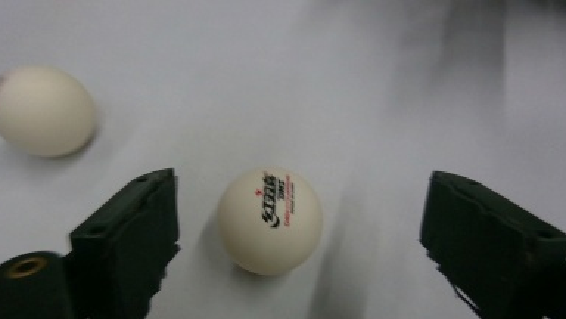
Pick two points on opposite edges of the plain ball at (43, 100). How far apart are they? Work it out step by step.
True size ≈ 3.8 cm
Opposite edges: (39, 155), (47, 67)
Size in pixels = sqrt((47 - 39)^2 + (155 - 67)^2) = 88 px
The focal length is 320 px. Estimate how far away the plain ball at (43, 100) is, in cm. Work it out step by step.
Depth = focal length * true size / size in pixels = 320 * 3.8 / 88 = 13.8 cm
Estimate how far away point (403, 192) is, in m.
0.153
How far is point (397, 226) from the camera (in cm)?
14.5
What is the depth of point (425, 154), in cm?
16.4
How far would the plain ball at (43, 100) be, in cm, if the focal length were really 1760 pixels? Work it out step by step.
Depth = focal length * true size / size in pixels = 1760 * 3.8 / 88 = 76.0 cm
